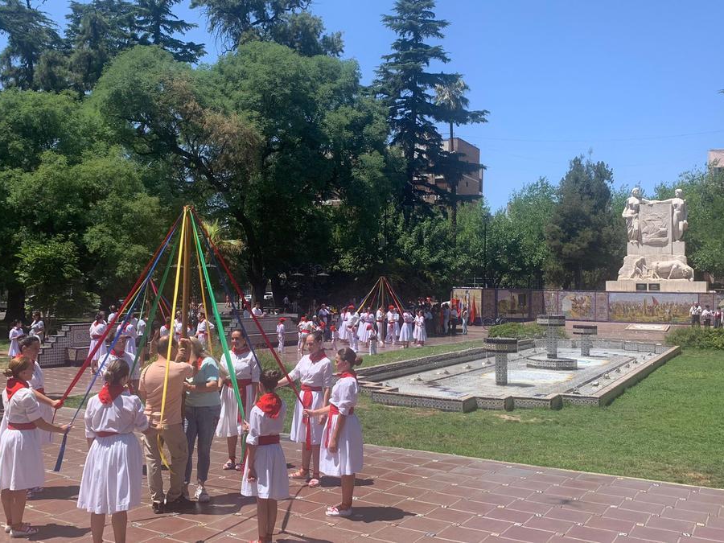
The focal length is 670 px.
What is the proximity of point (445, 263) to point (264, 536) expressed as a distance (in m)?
36.4

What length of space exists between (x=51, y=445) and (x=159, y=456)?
3.63 metres

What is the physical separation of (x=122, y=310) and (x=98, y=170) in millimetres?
20588

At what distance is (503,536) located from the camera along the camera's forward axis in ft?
20.0

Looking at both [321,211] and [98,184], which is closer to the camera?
[98,184]

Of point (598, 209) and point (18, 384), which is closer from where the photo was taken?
point (18, 384)

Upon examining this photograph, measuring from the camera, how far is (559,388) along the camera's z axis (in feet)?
51.0

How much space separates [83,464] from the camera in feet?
27.8

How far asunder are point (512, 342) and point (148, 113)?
22.5 meters

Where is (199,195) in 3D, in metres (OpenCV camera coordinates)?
(-8.34, -3.87, 34.10)

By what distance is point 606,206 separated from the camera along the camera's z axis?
189 ft

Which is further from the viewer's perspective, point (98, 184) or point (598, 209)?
point (598, 209)

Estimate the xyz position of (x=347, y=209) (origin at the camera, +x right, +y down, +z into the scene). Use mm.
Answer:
(-785, -3435, 37085)

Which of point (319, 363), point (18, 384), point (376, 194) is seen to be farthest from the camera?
point (376, 194)

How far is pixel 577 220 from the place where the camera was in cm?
5488

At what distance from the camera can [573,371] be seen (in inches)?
747

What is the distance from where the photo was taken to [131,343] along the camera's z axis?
10637 mm

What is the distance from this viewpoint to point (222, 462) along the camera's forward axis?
8.53m

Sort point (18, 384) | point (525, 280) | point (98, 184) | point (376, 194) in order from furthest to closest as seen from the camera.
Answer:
point (525, 280), point (376, 194), point (98, 184), point (18, 384)

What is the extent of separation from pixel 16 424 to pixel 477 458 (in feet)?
18.4

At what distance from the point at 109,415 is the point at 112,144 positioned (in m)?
29.0

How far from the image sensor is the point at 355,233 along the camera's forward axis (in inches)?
1475

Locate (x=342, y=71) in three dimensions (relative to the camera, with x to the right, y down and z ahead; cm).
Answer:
(-107, -1082, 3630)
